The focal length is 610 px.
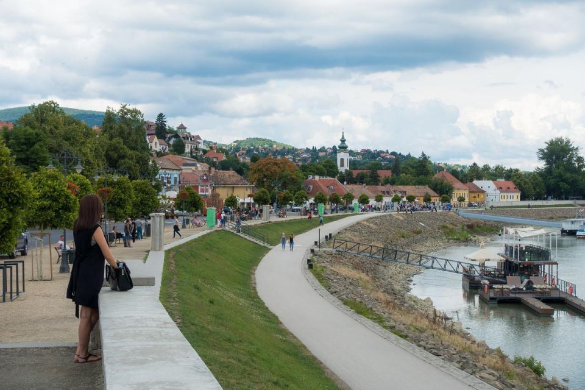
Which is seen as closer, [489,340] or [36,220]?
[36,220]

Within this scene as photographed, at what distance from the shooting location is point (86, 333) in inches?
310

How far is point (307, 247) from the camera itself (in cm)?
4556

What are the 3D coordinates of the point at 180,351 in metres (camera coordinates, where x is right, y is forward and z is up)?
(-1.17, 6.38, -1.64)

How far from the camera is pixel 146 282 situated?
9.90 meters

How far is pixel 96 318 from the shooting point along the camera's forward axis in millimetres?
8086

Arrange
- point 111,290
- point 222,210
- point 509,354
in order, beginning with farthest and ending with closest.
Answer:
point 222,210 → point 509,354 → point 111,290

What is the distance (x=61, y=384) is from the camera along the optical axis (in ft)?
23.6

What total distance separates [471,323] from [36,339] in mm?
23237

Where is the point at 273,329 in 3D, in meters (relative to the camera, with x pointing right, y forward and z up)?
(-0.56, 18.27, -4.03)

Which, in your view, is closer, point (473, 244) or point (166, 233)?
point (166, 233)

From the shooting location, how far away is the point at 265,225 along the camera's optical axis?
55.8 metres

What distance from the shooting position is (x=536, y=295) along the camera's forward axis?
115ft

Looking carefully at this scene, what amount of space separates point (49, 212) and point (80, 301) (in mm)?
12481

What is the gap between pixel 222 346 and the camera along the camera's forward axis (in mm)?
12461

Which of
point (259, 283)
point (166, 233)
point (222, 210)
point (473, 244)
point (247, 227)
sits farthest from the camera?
point (473, 244)

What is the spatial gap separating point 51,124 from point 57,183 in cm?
4472

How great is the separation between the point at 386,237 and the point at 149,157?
1178 inches

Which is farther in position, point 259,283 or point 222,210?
point 222,210

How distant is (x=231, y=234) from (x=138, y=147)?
103 feet

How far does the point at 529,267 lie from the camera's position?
38.0 metres

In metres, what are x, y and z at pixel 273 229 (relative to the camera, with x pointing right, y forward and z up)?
(-1.68, 55.00, -3.11)

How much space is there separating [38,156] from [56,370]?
52.7 meters
